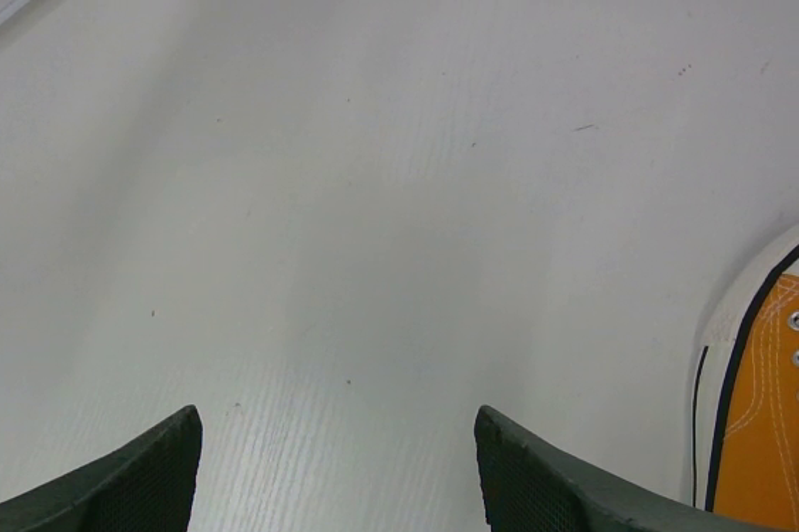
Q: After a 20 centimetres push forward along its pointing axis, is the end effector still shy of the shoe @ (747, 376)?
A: No.
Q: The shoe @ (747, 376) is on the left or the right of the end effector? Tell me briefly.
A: The lateral correction needed for the shoe @ (747, 376) is to the right.
